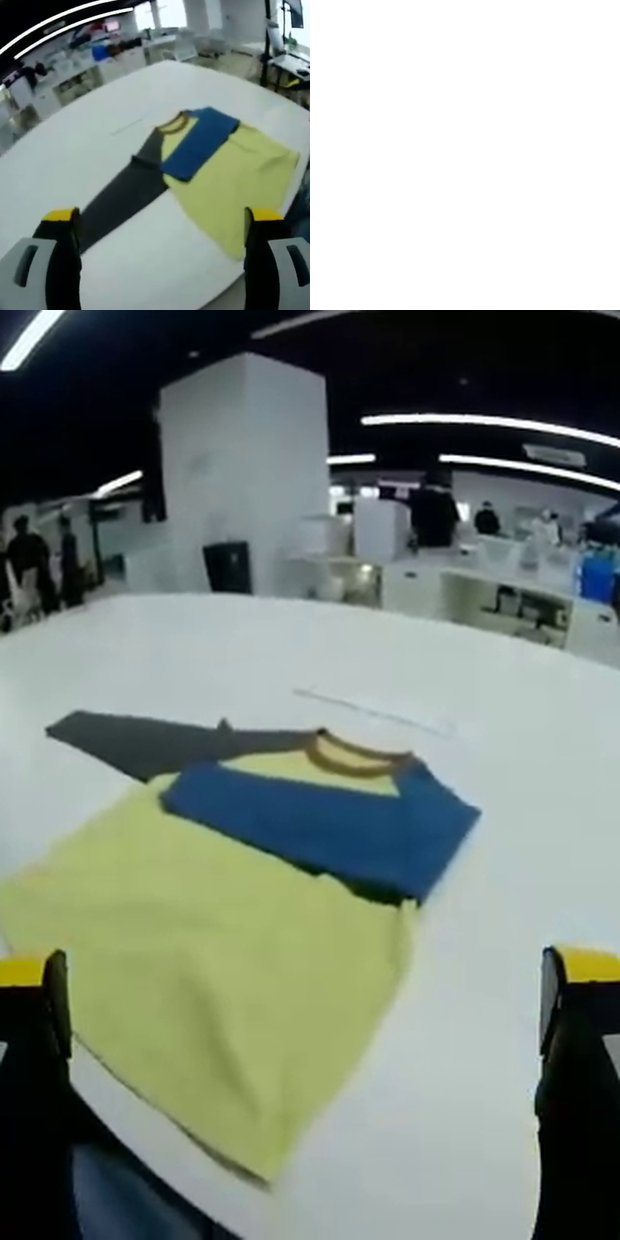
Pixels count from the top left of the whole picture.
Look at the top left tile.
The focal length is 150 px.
Q1. Give the depth of the point at <218, 43> relative to the camera.
A1. The z-distance from the camera to the point at <218, 43> is 245 cm.

Q2. Is the shirt located at <212, 171> or is the blue sleeve located at <202, 142> the farther one from the camera?
A2. Given the shirt located at <212, 171> and the blue sleeve located at <202, 142>, the farther one from the lens is the blue sleeve.

Q3. How far is the dark grey sleeve located at <123, 199> from me, looking through this camera?
A3. The camera is separated from the dark grey sleeve located at <123, 199> by 37 cm.

Q4. Work out how far the collar located at <173, 123> is from the large white table located at <69, 156>.
A4. The large white table located at <69, 156> lies at a distance from the collar located at <173, 123> of about 41 cm.

